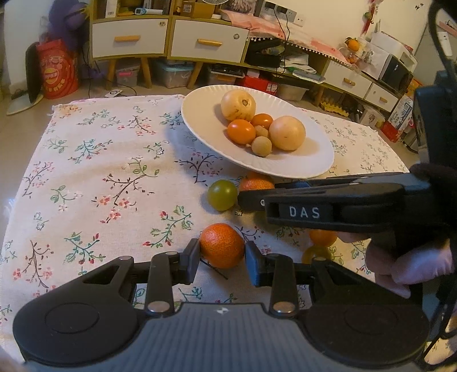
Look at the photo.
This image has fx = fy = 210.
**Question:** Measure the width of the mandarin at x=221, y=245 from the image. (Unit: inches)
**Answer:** ~1.4 in

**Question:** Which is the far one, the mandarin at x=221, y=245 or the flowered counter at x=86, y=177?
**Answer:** the flowered counter

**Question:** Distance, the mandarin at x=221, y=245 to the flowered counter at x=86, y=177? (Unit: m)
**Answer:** ~0.158 m

